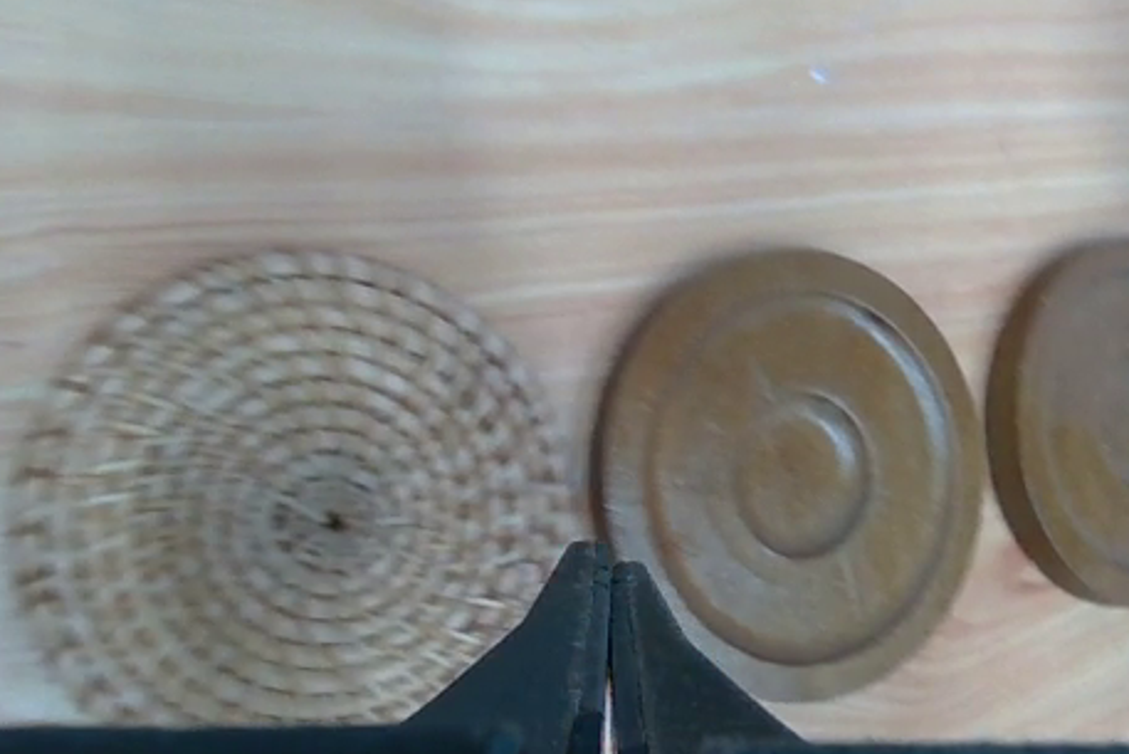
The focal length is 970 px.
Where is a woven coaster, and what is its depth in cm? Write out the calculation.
Location: (292, 495)
Endpoints: (13, 487), (566, 487)
Size in the image = 566 - 13 = 553 px
Real size: about 10.7 cm
Depth = focal length * real size / size in the image = 970 * 10.7 / 553 = 18.8 cm
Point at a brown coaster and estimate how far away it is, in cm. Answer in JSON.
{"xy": [791, 451], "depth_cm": 23.5}
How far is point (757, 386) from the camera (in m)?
0.23
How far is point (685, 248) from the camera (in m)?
0.23
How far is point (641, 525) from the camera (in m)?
0.21
